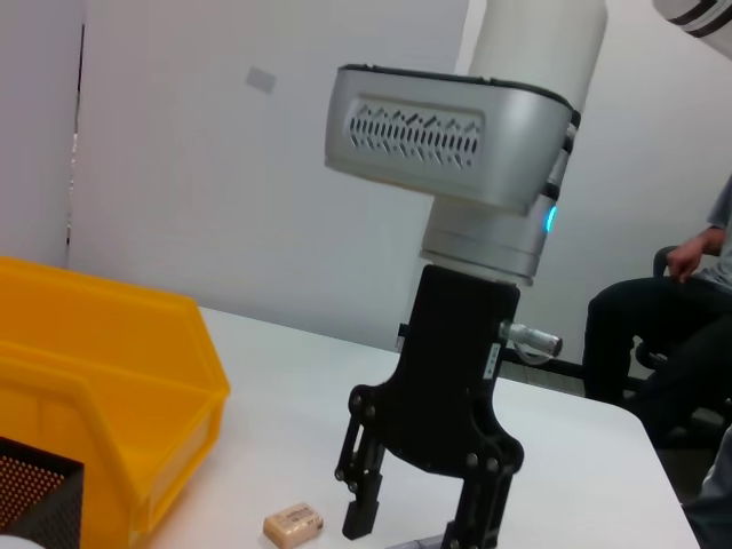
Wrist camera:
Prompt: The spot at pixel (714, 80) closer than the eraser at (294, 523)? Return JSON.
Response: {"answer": false}

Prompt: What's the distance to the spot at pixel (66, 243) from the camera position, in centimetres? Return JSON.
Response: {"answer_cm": 83.6}

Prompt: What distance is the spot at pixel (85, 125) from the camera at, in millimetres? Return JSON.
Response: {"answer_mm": 795}

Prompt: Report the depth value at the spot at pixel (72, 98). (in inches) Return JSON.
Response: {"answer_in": 30.7}

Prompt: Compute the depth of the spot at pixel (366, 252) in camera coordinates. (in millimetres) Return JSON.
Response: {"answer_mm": 799}

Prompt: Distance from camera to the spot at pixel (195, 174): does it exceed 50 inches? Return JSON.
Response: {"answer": false}

